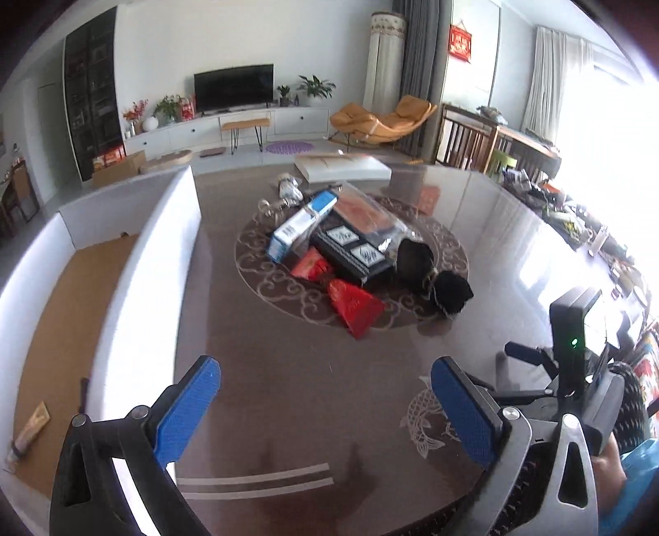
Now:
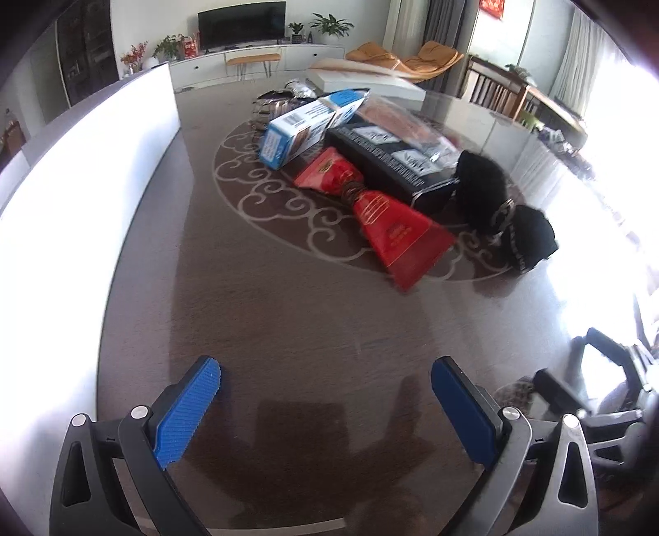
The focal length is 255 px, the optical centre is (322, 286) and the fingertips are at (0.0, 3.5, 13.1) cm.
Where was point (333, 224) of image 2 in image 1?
[316, 300]
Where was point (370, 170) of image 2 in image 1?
[337, 264]
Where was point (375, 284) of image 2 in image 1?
[341, 335]
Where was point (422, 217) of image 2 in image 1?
[367, 294]
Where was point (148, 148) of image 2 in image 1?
[185, 242]
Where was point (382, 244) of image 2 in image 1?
[344, 312]
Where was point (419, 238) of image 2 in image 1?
[364, 308]
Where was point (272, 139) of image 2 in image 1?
[275, 245]
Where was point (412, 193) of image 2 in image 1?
[362, 279]
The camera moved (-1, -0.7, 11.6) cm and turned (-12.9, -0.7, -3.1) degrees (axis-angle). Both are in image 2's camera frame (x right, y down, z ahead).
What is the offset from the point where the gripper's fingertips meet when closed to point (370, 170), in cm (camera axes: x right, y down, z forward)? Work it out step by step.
Match in image 1: (337, 264)
Lens distortion: too large to triangulate
Depth by eye ≈ 16.5 cm
Right of the camera ≈ 3.4 cm
Down from the camera ≈ -8.2 cm
Offset = (right, down, depth) - fingertips = (3.4, -8.2, 16.5) - (0.0, 3.5, 13.1) = (3.4, -11.7, 3.4) cm
Would the fingertips close on that exact spot? no
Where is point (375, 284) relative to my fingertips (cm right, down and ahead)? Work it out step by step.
Match in image 1: (341, 335)
Lens distortion: small
Without the rotation = (341, 335) rotated by (12.9, 0.7, 3.1) degrees = (343, 278)
Shift in x = 343 - 375 = -32 px
Pixels from centre = 343 - 322 = 21 px
Depth = (focal length * move right - pixels from centre * move ahead) / shift = (255 * (-1) - 21 * 11.6) / (-32) = (-255 - 243.6) / (-32) = -498.6 / (-32) = 15.6 cm
Right of the camera = (x - centre x) * depth / focal length = (375 - 322) * 15.6 / 255 = 3.2 cm
Down from the camera = (y - centre y) * depth / focal length = (284 - 286) * 15.6 / 255 = -0.1 cm
Offset = (right, down, depth) - fingertips = (3.2, -0.1, 15.6) - (0.0, 3.5, 13.1) = (3.2, -3.6, 2.5) cm
Would the fingertips close on that exact spot? no
